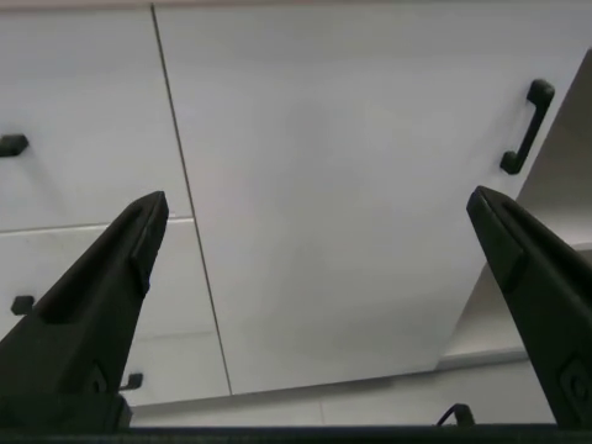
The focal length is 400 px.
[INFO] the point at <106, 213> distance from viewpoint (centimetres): 43
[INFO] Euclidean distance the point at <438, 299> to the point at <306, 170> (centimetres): 33
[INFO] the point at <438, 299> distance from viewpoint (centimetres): 63
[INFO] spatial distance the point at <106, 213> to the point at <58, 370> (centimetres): 40
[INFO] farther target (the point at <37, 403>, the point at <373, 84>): point at <373, 84>
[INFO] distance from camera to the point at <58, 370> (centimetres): 7
